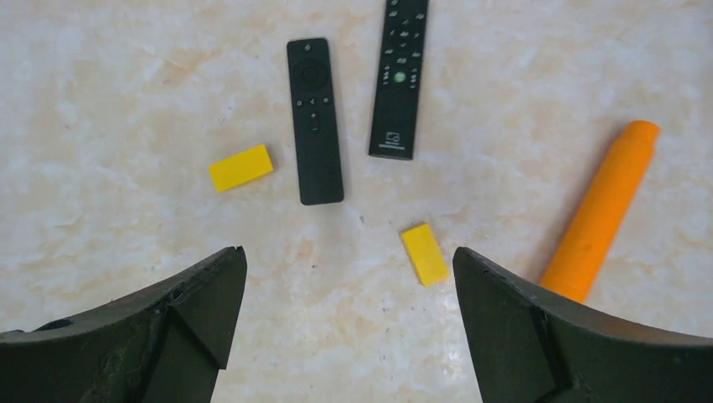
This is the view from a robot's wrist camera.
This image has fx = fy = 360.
Q1. Can you estimate how far the spot at pixel 308,360 is from the spot at pixel 648,206?
A) 20.6 cm
B) 33.6 cm
C) 12.7 cm
D) 7.8 cm
A1. B

Q2. the depth at the spot at pixel 648,206?
A) 53.3 cm
B) 32.6 cm
C) 87.1 cm
D) 142.5 cm
A2. B

Q3. Depth reading at the spot at pixel 82,223?
A) 32.8 cm
B) 47.3 cm
A3. A

Q4. So how far away from us is the spot at pixel 45,264 in this picture?
A) 32.6 cm
B) 71.6 cm
C) 157.6 cm
A4. A

